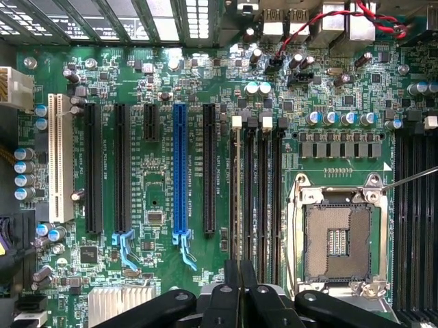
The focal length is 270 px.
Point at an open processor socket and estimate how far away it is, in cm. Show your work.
Position in the image: (341, 236)
Edges: (286, 237), (387, 236)
Apparent size = sqrt((387 - 286)**2 + (237 - 236)**2) = 101 px
Real size ~ 7.9 cm
Distance = focal length * real size / apparent size = 270 * 7.9 / 101 = 21.1 cm
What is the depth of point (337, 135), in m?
0.20
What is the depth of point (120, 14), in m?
0.17
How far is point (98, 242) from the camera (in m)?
0.20
